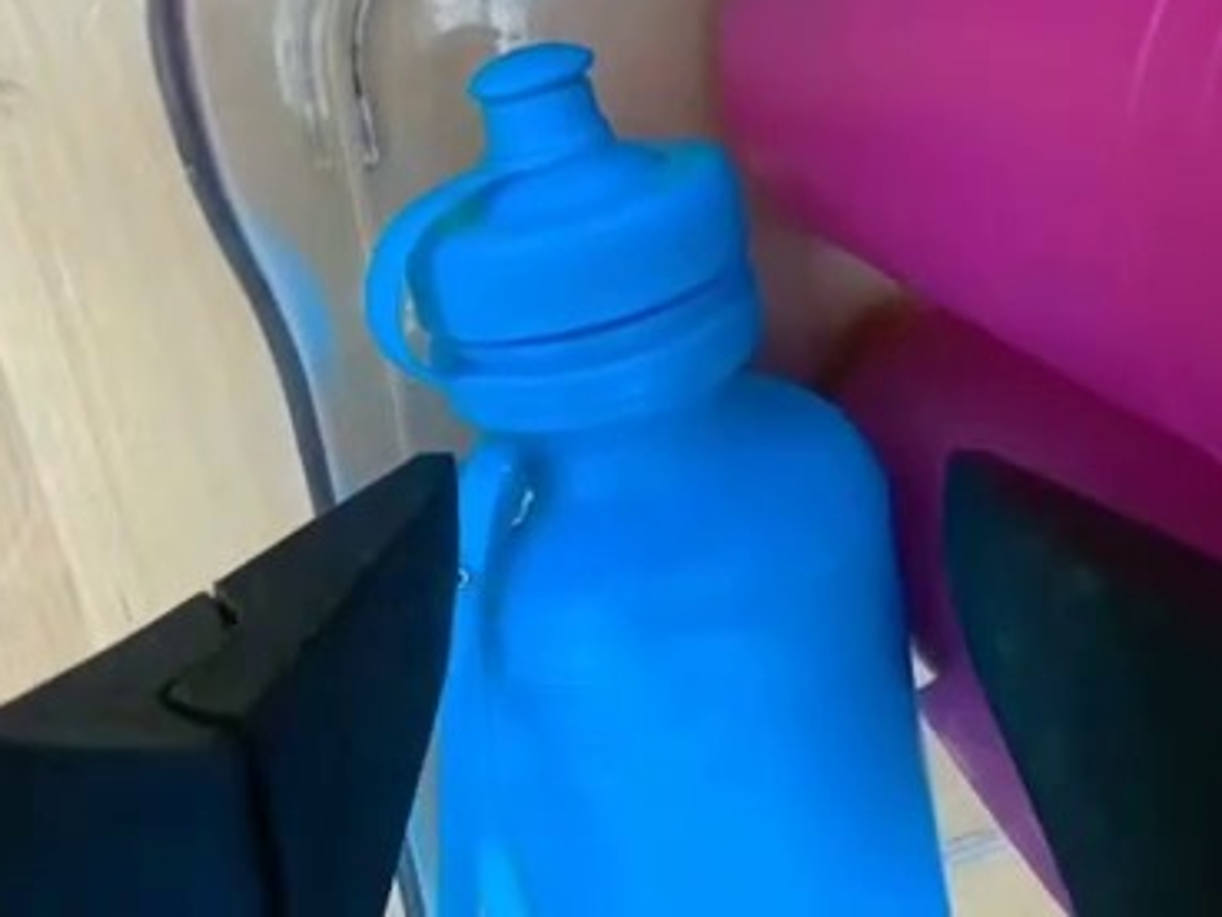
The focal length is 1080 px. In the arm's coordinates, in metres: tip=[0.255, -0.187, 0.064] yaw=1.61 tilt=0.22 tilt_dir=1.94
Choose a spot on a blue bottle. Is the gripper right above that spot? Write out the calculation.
Blue bottle: pixel (669, 686)
Going straight down, the gripper lands at: (703, 475)
Offset right in the picture ≈ -0.006 m
Offset up in the picture ≈ -0.020 m
Picture right, in the arm's axes = (cos(yaw), sin(yaw)) = (cos(1.61), sin(1.61)) = (-0.039, 0.999)
Picture up, in the arm's axes = (-sin(yaw), cos(yaw)) = (-0.999, -0.039)
Move = offset right * picture right + offset up * picture up = -0.006 * (-0.039, 0.999) + (-0.020) * (-0.999, -0.039) = (0.020, -0.005) m
Goal = tip + move = (0.255, -0.187) + (0.020, -0.005) = (0.275, -0.192) m
Distance to move = sqrt(0.020^2 + (-0.005)^2) = 0.021 m
Lined up (within 0.02 m)? 0.021 >= 0.02, so no
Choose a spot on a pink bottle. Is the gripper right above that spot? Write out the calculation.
Pink bottle: pixel (1220, 154)
Going straight down, the gripper lands at: (703, 475)
Offset right in the picture ≈ 0.029 m
Offset up in the picture ≈ 0.038 m
Picture right, in the arm's axes = (cos(yaw), sin(yaw)) = (cos(1.61), sin(1.61)) = (-0.039, 0.999)
Picture up, in the arm's axes = (-sin(yaw), cos(yaw)) = (-0.999, -0.039)
Move = offset right * picture right + offset up * picture up = 0.029 * (-0.039, 0.999) + 0.038 * (-0.999, -0.039) = (-0.039, 0.027) m
Goal = tip + move = (0.255, -0.187) + (-0.039, 0.027) = (0.216, -0.160) m
Distance to move = sqrt((-0.039)^2 + 0.027^2) = 0.047 m
Lined up (within 0.02 m)? 0.047 >= 0.02, so no
